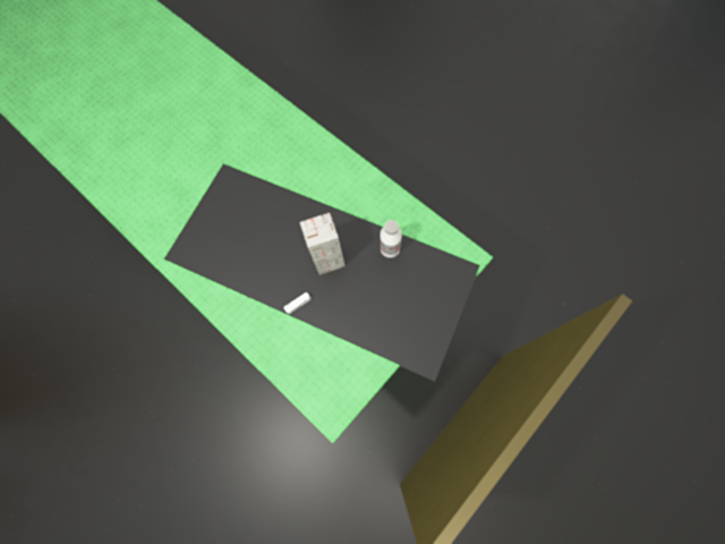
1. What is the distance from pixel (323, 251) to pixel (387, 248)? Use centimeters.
15.9 cm
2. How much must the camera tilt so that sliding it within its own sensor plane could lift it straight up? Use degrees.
71 degrees
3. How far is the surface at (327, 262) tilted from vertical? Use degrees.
0 degrees
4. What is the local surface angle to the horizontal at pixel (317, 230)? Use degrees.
0 degrees
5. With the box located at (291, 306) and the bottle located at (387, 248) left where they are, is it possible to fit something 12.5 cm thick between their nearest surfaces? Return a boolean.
true
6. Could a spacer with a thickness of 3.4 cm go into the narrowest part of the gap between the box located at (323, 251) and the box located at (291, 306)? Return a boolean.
true
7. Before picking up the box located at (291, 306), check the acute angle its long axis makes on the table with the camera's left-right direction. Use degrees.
35 degrees
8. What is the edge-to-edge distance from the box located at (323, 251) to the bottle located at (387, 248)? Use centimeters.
9.3 cm
